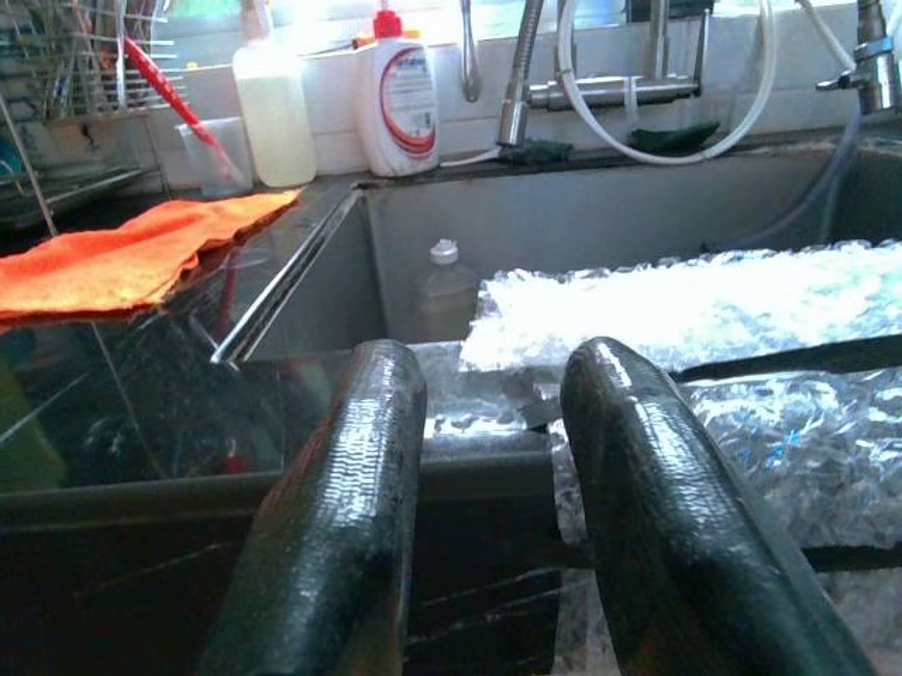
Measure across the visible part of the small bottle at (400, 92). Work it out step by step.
True size ≈ 7.9 cm
Endpoints: (360, 92), (434, 92)
Size in the image = 434 - 360 = 74 px
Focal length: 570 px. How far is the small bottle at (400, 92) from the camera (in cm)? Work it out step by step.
Distance from the camera = focal length · true size / size in the image = 570 · 7.9 / 74 = 60.9 cm
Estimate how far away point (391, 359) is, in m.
0.09
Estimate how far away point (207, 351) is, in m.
0.26
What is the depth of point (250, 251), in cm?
40.2
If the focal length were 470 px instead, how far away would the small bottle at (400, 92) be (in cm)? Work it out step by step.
Distance from the camera = focal length · true size / size in the image = 470 · 7.9 / 74 = 50.2 cm
